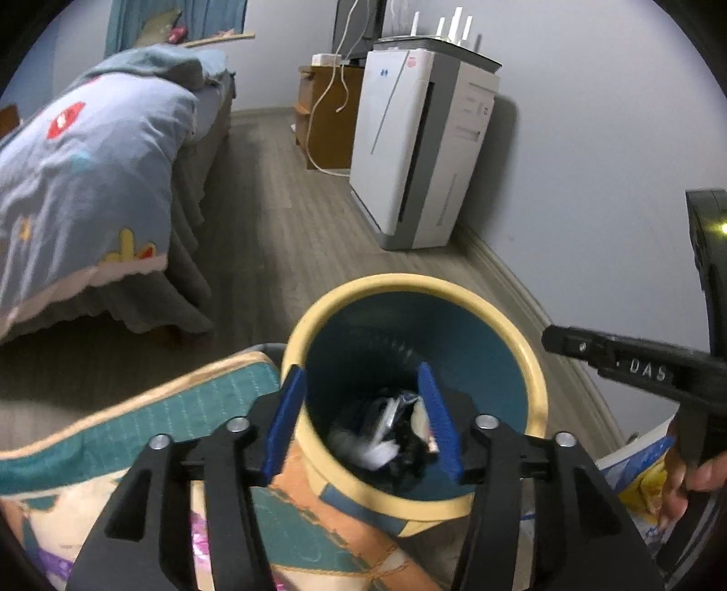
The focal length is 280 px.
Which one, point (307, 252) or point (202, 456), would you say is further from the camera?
point (307, 252)

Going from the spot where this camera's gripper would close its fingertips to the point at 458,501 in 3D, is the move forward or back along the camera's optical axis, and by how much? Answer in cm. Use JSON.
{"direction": "forward", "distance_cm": 3.1}

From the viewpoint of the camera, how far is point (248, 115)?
6.890 feet

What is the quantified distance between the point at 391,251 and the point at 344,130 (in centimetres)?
66.3

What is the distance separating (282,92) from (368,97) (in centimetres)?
215.6

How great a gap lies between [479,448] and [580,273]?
2.067 feet

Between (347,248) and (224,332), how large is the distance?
0.412 metres

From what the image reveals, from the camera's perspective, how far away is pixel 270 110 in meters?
2.204

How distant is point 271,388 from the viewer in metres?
0.237

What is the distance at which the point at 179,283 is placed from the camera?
40.6 centimetres

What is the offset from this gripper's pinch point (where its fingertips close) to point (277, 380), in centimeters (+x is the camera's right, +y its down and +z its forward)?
(-8.2, 4.1, 12.0)

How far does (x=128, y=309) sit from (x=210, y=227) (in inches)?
21.06

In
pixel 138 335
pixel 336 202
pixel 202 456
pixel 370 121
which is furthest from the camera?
pixel 336 202

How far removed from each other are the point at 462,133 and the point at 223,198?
2.802 feet

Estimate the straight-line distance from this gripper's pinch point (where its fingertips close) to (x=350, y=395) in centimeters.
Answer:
32.5

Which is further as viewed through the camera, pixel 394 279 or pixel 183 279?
pixel 183 279

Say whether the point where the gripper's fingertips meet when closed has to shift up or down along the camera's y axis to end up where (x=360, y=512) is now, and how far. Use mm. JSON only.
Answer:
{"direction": "down", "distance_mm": 115}

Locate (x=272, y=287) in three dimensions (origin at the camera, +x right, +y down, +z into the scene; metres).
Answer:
(-0.218, -0.031, 0.648)

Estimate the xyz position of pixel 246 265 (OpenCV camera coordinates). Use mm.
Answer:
(-307, -92, 687)

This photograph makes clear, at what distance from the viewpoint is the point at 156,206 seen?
0.236 metres

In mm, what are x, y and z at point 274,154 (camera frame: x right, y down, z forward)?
(-482, -784, 1304)

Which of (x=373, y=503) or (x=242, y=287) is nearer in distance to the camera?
(x=373, y=503)

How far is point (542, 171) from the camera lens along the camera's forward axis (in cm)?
52.5

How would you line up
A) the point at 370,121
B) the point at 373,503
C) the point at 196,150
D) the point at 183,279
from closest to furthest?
the point at 373,503 → the point at 183,279 → the point at 196,150 → the point at 370,121

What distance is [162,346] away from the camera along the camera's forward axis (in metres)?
0.482

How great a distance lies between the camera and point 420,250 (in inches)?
33.05

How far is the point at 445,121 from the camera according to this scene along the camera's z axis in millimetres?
546
